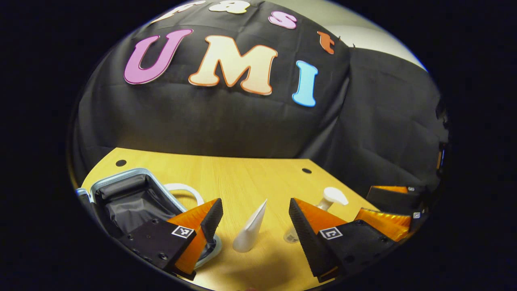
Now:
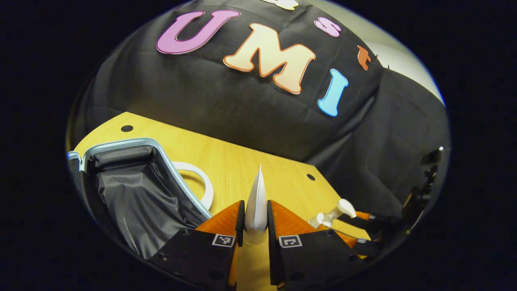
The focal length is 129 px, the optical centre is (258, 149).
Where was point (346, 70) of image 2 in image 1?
[312, 59]
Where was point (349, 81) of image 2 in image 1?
[318, 68]
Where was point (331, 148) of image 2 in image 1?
[321, 138]
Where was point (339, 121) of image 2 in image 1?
[320, 110]
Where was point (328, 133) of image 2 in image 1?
[312, 124]
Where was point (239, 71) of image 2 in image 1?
[206, 87]
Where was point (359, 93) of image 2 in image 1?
[332, 78]
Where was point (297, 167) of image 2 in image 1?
[290, 164]
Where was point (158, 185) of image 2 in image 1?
[158, 206]
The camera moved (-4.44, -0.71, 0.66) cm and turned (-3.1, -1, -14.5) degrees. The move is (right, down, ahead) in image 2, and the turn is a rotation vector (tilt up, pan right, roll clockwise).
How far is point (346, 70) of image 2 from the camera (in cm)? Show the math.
Same point in image 1: (312, 59)
Lens distortion: too large to triangulate
Depth ≈ 46.5 cm
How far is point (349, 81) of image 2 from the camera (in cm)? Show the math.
Same point in image 1: (318, 68)
Lens distortion: too large to triangulate
Depth ≈ 50.3 cm
